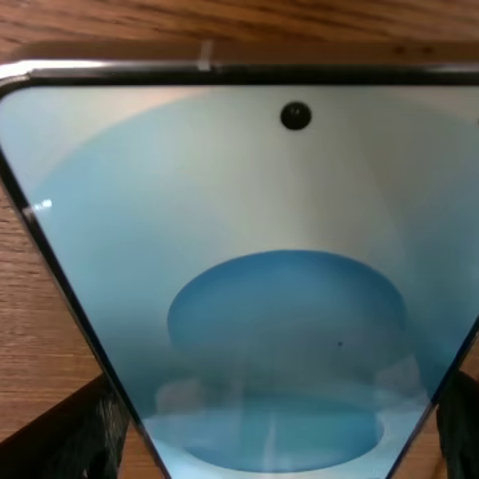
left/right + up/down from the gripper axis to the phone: right 1 mm / up 51 mm
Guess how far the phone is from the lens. ~61 mm
